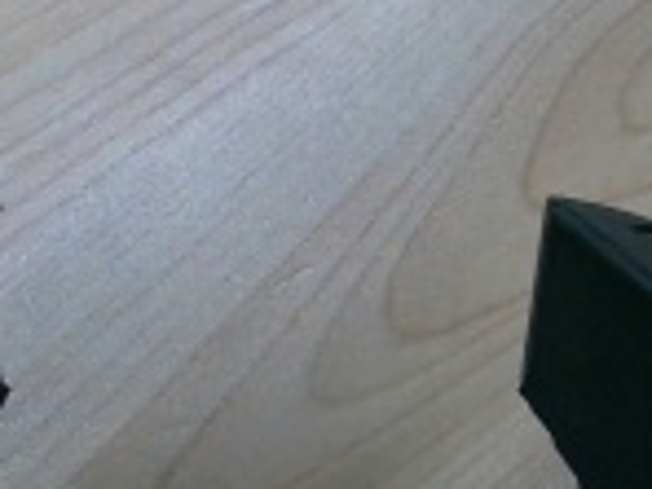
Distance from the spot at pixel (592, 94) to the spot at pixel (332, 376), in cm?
6.4 cm

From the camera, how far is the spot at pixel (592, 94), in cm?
I'd say 16.1 cm.

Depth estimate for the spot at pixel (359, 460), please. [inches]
It's roughly 5.3 in from the lens.

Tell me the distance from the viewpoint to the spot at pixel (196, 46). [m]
The spot at pixel (196, 46) sits about 0.156 m away.

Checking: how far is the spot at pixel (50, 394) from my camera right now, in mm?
132 mm from the camera.

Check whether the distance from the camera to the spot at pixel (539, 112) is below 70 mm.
No.

